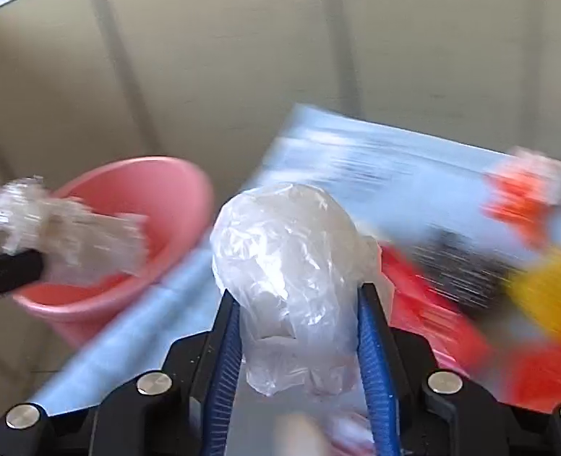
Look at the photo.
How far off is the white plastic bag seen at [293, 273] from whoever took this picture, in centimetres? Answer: 11.8
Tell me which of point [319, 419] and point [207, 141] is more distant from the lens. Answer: point [207, 141]
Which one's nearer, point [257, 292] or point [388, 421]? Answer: point [388, 421]
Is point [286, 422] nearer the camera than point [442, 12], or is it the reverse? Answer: point [286, 422]
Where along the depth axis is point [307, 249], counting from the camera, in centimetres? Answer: 12.1
